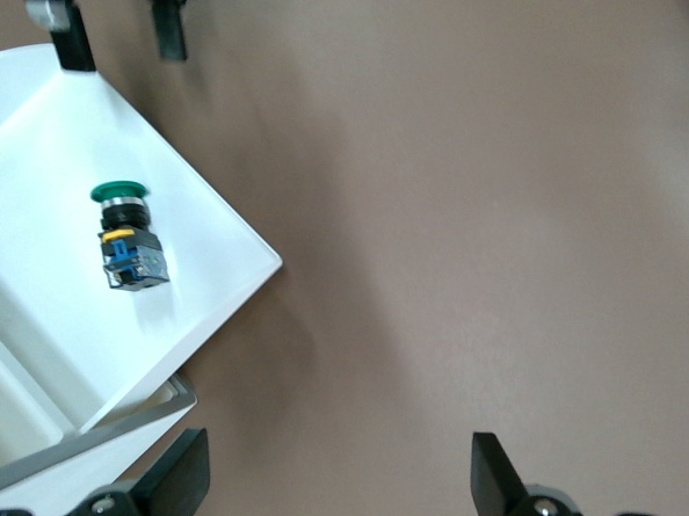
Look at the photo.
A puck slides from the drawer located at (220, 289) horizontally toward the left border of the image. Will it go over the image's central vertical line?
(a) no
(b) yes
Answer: a
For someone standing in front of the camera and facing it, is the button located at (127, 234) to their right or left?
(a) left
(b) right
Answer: b
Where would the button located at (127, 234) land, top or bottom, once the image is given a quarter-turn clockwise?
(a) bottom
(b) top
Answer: b
